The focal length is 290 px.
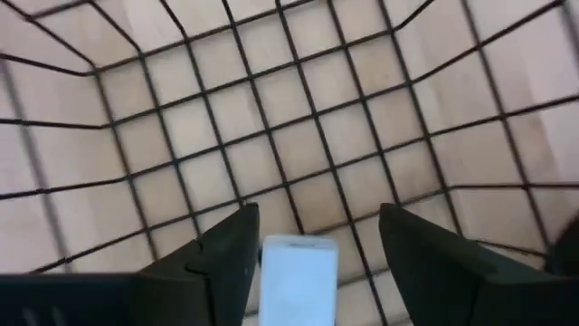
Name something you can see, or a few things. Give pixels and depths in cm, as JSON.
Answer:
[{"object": "small white block", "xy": [298, 278], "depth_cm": 12.0}]

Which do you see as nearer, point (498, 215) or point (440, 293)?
point (440, 293)

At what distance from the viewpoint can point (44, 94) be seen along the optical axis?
155 millimetres

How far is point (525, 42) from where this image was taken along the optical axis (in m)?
0.152

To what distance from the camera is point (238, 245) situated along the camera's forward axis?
0.077 m

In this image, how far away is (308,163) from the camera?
15.2cm

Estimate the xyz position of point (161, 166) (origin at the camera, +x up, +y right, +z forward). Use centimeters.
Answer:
(-0.1, -6.7, 15.2)

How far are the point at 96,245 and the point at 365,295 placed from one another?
14.1 centimetres

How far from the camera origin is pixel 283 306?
0.392 ft

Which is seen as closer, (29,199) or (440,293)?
(440,293)

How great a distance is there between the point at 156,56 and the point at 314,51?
0.083m

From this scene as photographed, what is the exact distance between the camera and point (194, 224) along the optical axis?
0.152 m

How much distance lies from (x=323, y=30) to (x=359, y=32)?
1.9 cm

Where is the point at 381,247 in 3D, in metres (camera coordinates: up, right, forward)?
(-0.042, 0.046, 0.150)

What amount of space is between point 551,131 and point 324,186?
0.394ft

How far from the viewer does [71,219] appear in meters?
0.153

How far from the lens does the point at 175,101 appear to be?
153mm
